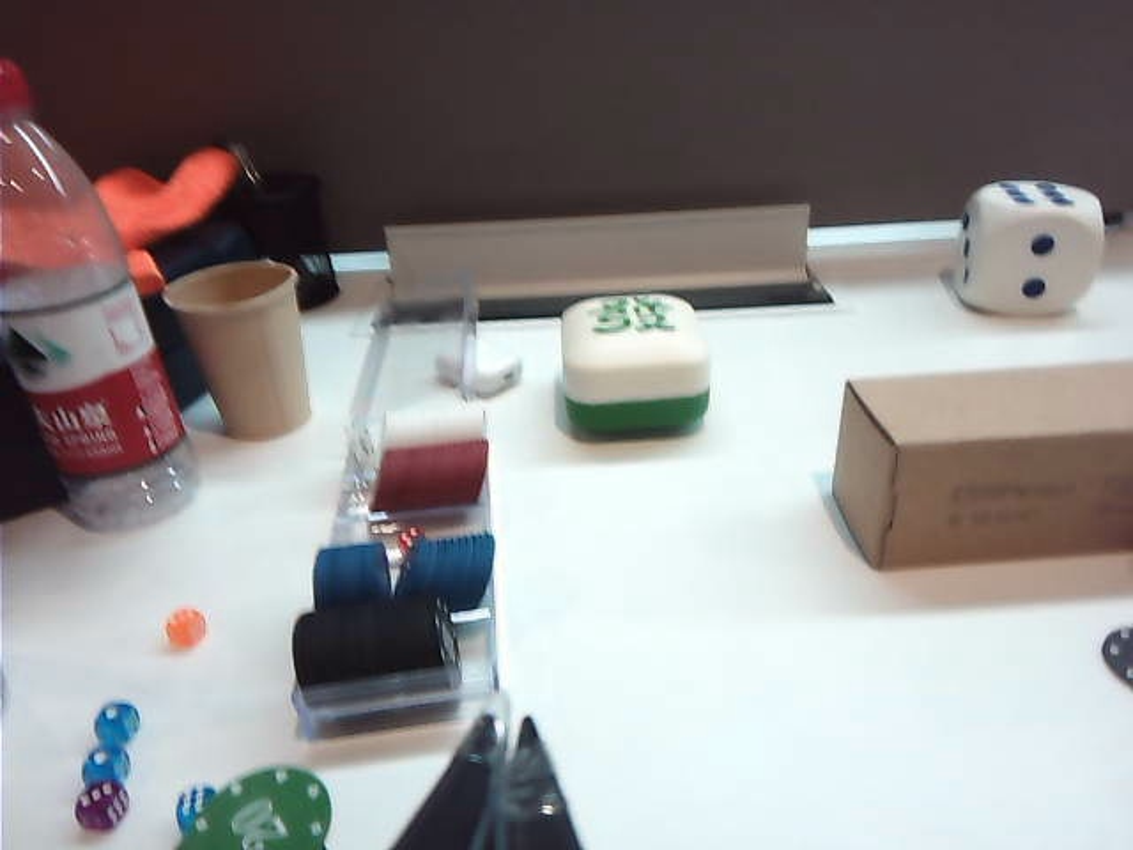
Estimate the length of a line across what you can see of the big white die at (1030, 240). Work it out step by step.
True size ≈ 10.0 cm
Endpoints: (1023, 314), (1037, 182)
Apparent size = √((1037 - 1023)² + (314 - 182)²) = 133 px
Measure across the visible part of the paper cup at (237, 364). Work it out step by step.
True size ≈ 10.7 cm
Endpoints: (228, 265), (245, 437)
Apparent size = √((245 - 228)² + (437 - 265)²) = 173 px
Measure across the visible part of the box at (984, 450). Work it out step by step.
True size ≈ 8.8 cm
Endpoints: (979, 372), (992, 559)
Apparent size = √((992 - 979)² + (559 - 372)²) = 187 px
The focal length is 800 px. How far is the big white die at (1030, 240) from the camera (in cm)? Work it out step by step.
Distance = focal length × true size / apparent size = 800 × 10.0 / 133 = 60.2 cm
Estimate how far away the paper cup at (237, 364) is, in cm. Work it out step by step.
Distance = focal length × true size / apparent size = 800 × 10.7 / 173 = 49.5 cm
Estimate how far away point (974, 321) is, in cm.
59.1
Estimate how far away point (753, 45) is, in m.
0.651
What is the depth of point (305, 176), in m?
0.688
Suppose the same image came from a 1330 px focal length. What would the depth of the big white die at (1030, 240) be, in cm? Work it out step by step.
Distance = focal length × true size / apparent size = 1330 × 10.0 / 133 = 100.0 cm
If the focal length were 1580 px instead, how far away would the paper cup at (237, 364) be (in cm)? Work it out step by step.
Distance = focal length × true size / apparent size = 1580 × 10.7 / 173 = 97.7 cm
